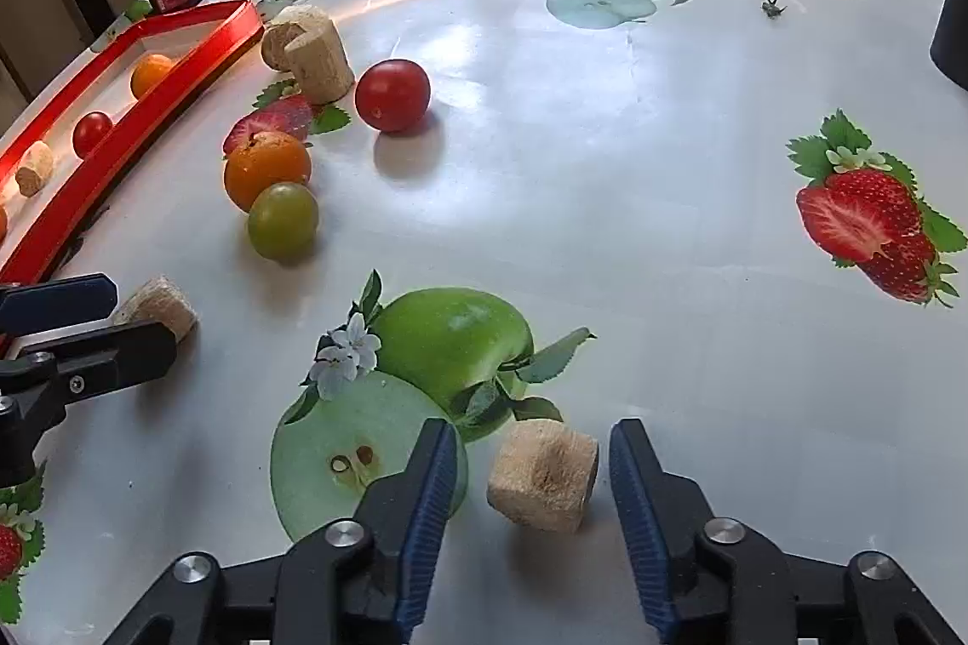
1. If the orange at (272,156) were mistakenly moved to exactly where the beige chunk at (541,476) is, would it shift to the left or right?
right
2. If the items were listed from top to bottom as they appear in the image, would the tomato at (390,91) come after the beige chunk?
no
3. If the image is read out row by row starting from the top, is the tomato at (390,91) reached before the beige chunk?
yes
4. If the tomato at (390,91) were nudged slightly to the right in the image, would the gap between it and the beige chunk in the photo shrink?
yes
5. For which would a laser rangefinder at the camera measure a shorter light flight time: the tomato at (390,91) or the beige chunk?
the beige chunk
